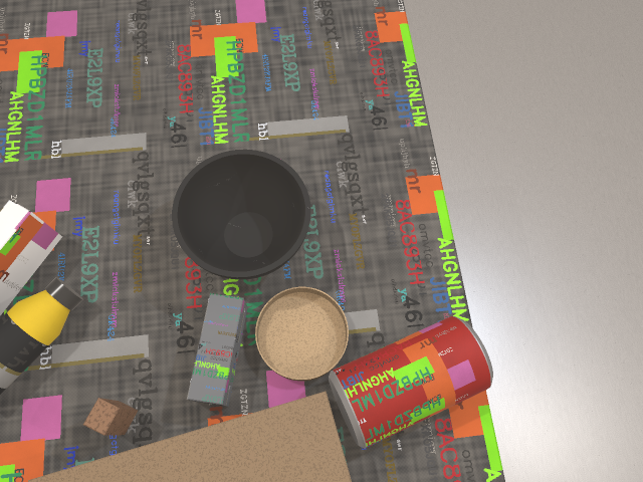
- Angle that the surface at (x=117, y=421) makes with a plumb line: 1°
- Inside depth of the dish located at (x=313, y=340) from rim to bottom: 1.4 centimetres
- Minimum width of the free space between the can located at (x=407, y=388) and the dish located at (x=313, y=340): 0.5 centimetres
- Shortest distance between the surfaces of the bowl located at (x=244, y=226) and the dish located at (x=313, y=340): 2.3 centimetres
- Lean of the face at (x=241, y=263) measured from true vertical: 41°
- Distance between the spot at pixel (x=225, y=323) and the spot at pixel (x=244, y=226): 10.7 centimetres
